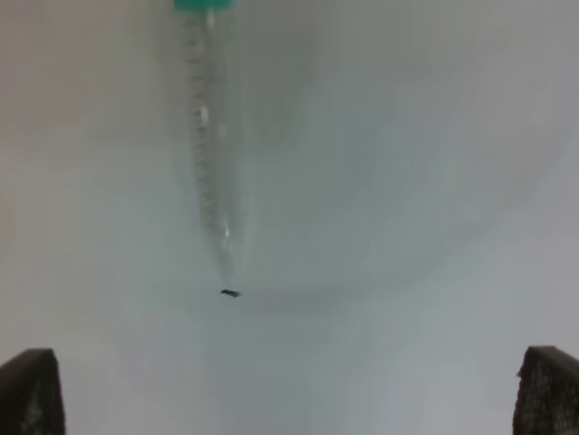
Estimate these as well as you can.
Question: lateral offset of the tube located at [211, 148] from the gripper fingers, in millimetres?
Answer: left by 22

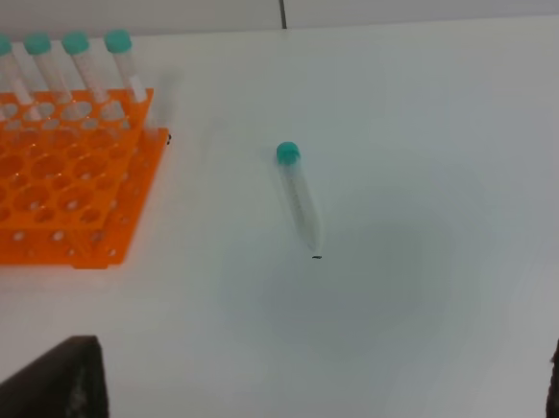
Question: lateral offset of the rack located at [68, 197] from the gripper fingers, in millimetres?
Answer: left by 177

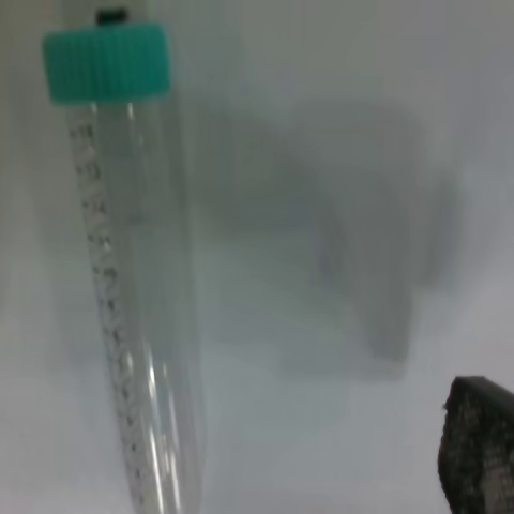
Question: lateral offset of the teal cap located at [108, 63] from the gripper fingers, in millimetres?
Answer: left by 13

